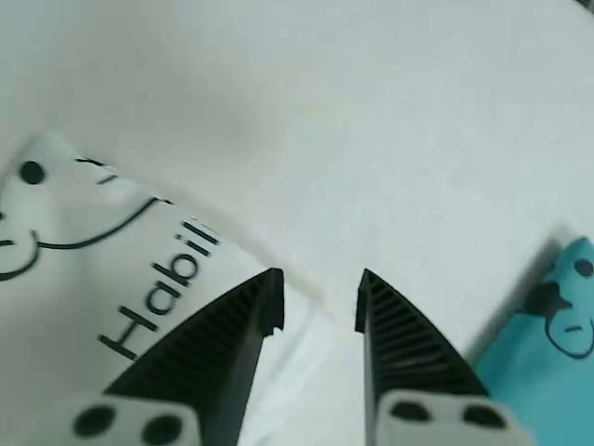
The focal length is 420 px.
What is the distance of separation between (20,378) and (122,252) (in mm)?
73

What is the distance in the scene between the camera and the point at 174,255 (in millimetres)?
202

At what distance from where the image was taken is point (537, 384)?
0.677 ft

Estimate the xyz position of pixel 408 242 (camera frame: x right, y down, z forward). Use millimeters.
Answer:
(62, 13, 225)

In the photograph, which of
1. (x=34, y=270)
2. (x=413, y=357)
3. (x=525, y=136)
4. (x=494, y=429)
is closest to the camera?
(x=494, y=429)

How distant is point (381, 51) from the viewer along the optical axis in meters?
0.223

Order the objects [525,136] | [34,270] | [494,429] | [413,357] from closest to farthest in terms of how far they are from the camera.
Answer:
[494,429] → [413,357] → [34,270] → [525,136]

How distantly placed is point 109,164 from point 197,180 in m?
0.042

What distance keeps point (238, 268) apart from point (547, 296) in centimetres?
15.6

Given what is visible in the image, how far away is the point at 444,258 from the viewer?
0.227 meters

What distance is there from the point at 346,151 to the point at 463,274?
3.62 inches

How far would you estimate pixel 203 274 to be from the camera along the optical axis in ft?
0.679

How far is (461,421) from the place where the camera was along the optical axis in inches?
2.89

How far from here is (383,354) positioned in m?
0.094

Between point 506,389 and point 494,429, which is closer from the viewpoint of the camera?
point 494,429

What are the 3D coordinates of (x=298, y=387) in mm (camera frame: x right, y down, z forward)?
(3, 87, 216)

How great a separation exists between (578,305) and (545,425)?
62mm

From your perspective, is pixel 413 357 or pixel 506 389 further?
pixel 506 389

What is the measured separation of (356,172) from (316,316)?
0.255 feet

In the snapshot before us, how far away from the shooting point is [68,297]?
0.633 ft

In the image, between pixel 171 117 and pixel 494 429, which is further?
pixel 171 117

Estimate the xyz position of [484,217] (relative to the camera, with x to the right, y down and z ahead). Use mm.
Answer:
(105, 0, 231)

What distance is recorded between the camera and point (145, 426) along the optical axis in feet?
0.236
